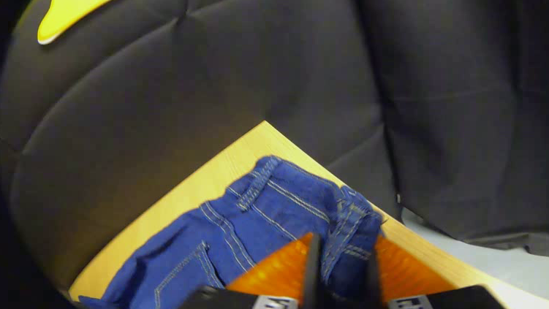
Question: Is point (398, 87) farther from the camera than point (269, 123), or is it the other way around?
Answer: Point (398, 87).

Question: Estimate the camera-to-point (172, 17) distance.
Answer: 7.3 inches.

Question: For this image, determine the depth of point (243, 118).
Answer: 11.8 inches.

